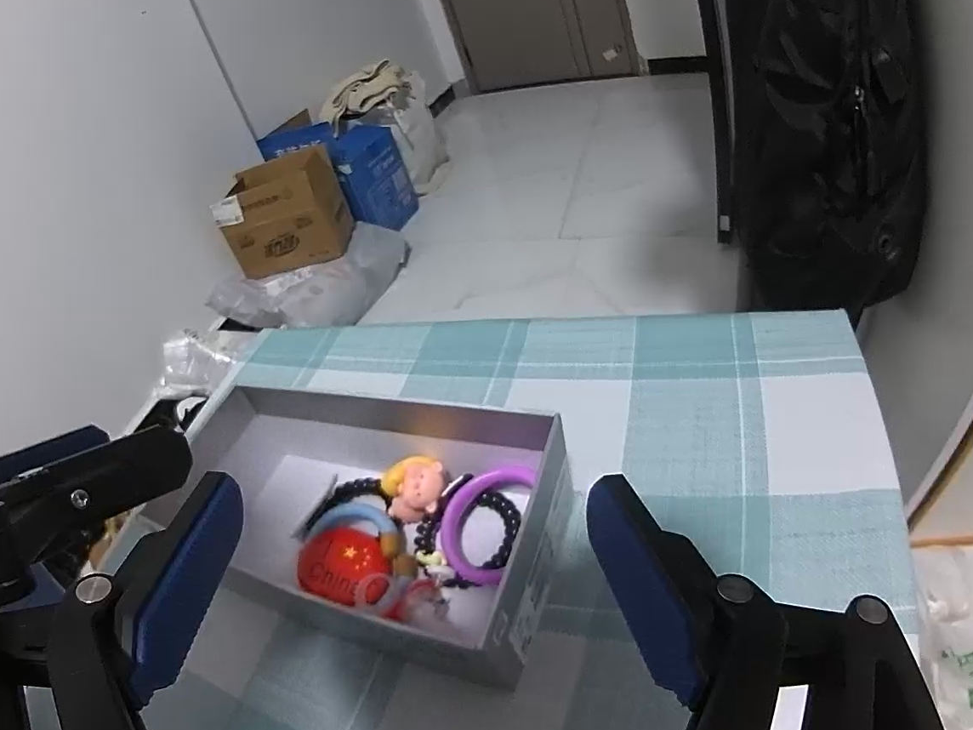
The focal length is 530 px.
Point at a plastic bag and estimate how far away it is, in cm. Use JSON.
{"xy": [335, 292], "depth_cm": 111.0}
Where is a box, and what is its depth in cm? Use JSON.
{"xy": [283, 215], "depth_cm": 110.7}
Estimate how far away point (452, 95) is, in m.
2.424
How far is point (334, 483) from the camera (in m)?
0.285
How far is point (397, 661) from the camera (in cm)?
19.3
